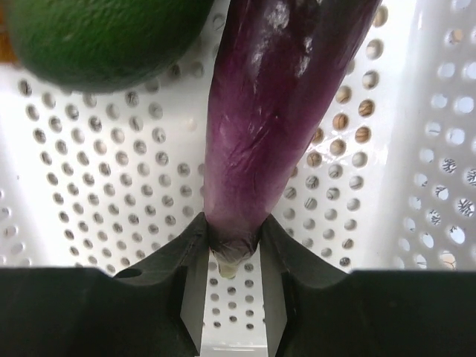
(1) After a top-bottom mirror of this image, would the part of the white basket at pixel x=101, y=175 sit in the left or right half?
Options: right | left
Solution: left
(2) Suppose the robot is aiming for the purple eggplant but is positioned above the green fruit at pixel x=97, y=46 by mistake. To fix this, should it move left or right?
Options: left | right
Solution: right
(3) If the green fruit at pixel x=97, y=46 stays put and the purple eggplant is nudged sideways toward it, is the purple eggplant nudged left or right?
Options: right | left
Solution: left
